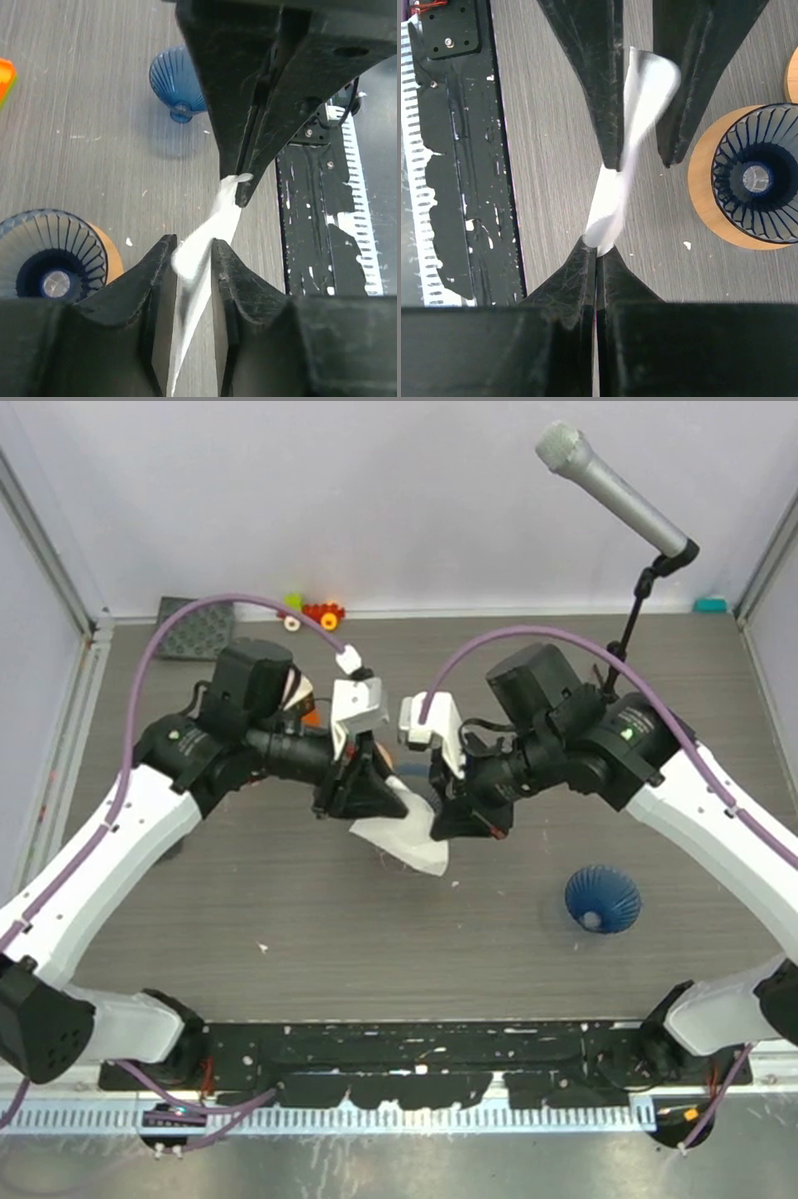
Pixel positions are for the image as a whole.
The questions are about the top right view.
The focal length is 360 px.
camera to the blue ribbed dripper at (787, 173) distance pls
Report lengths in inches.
11.4 in

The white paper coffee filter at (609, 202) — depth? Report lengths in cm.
12.7 cm

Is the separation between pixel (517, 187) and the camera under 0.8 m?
yes

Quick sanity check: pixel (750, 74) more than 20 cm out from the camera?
yes

